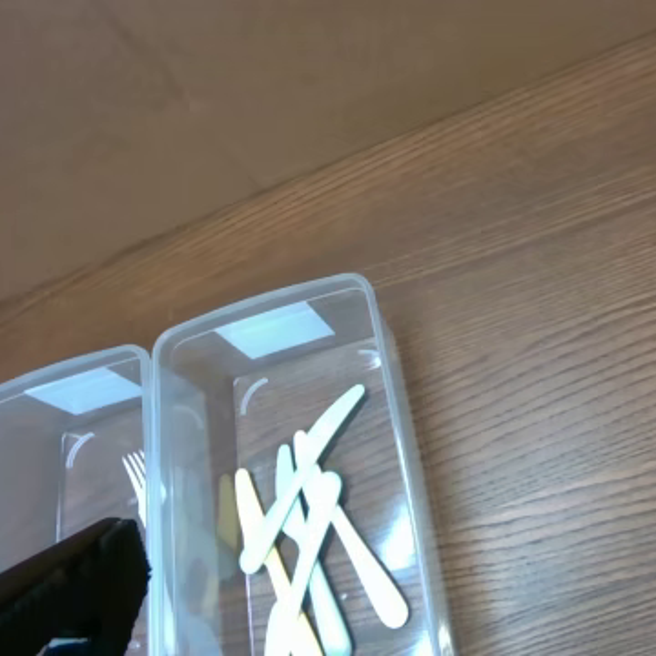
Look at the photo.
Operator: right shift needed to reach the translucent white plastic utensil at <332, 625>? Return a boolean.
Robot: false
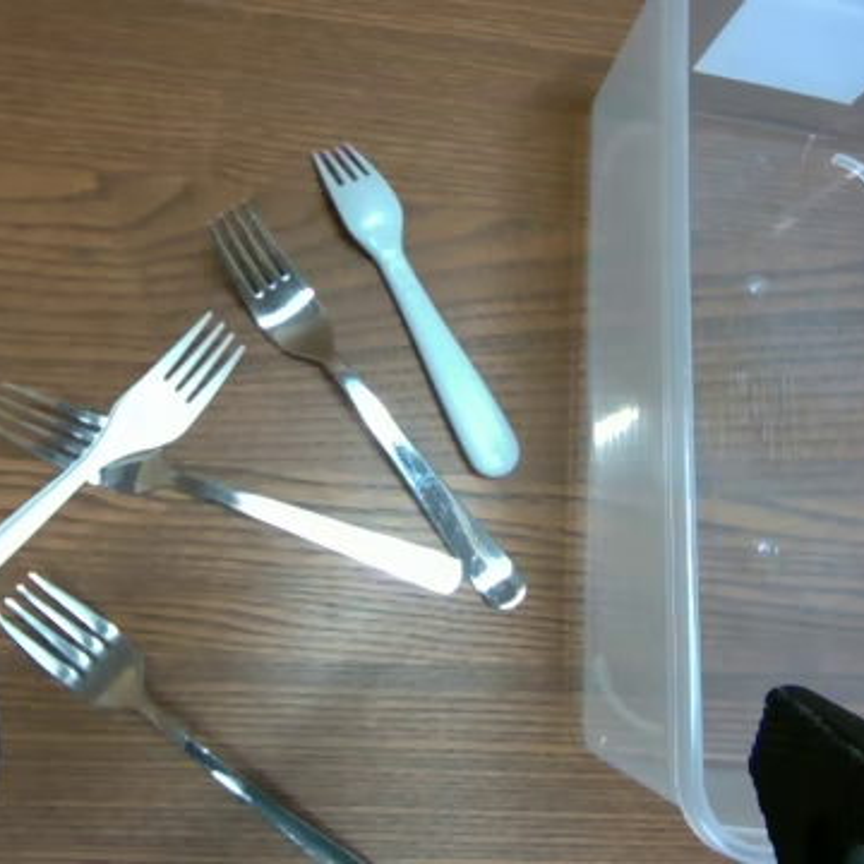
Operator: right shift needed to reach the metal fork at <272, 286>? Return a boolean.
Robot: false
